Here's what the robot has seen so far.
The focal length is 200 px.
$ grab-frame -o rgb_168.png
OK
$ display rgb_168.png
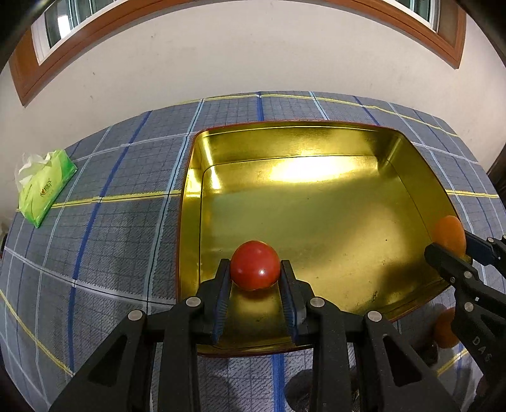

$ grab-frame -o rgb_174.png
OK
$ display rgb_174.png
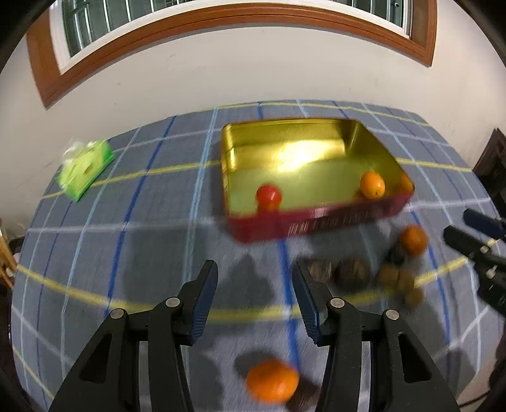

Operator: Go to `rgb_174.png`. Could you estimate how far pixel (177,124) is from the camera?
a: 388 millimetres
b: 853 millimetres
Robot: a
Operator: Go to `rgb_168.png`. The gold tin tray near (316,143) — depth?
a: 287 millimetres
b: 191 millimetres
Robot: b
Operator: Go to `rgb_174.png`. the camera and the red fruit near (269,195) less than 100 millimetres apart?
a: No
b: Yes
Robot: a
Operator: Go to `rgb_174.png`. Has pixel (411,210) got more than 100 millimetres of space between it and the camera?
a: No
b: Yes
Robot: b
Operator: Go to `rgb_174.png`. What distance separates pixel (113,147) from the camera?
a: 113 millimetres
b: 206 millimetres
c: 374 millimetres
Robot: c
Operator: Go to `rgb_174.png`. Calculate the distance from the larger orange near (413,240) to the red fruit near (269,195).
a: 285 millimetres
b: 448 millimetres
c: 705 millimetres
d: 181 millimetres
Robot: d
